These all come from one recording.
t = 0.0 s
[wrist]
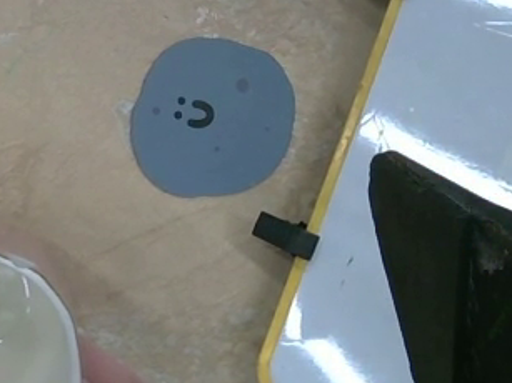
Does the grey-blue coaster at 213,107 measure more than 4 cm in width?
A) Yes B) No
A)
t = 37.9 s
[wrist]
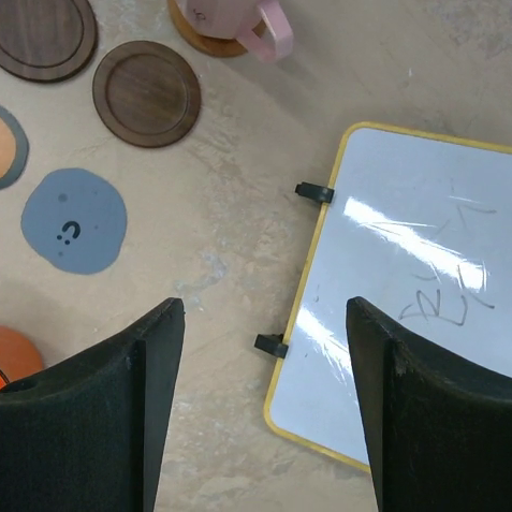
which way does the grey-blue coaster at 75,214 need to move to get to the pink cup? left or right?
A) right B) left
A)
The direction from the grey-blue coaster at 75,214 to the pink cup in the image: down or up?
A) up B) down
A)
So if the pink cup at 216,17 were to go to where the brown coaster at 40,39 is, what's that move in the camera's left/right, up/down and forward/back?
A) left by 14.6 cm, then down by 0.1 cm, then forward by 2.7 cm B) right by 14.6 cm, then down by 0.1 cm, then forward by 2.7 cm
A)
